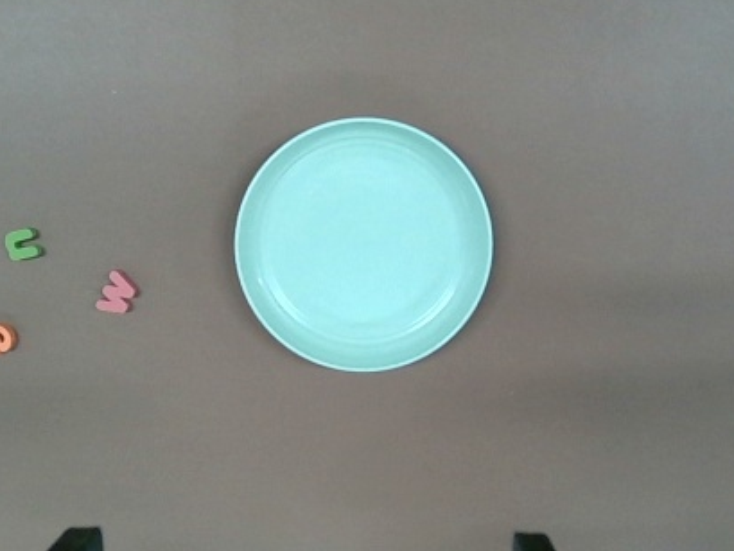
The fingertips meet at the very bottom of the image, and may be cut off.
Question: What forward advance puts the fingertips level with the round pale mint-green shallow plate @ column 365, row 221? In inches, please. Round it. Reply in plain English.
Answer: The fingertips would come level with the round pale mint-green shallow plate @ column 365, row 221 after a forward move of 16 inches.

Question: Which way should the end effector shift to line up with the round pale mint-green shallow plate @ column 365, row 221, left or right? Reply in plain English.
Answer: For alignment with the round pale mint-green shallow plate @ column 365, row 221, the direction of travel is right.

